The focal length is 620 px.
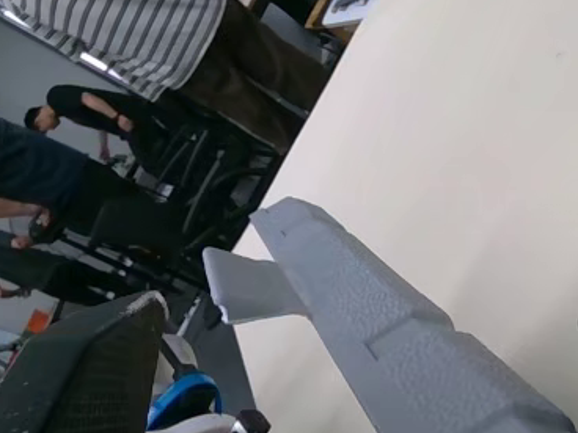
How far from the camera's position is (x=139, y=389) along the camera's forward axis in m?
0.088

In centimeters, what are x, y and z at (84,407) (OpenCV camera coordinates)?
(-2.3, 2.1, 6.8)

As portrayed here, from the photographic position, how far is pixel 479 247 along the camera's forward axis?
31.9cm

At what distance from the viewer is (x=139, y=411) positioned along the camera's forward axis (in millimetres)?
88

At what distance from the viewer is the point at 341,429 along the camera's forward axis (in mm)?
353

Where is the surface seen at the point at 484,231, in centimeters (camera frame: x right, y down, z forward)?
(10.5, 0.8, 32.3)

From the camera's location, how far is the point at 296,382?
0.441 metres

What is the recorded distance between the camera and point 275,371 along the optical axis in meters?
0.482

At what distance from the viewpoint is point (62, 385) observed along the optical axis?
64 mm

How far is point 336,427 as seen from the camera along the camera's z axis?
359mm

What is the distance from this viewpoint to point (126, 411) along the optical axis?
0.269 ft

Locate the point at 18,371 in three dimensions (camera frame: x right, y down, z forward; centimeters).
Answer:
(-3.0, 1.7, 6.8)
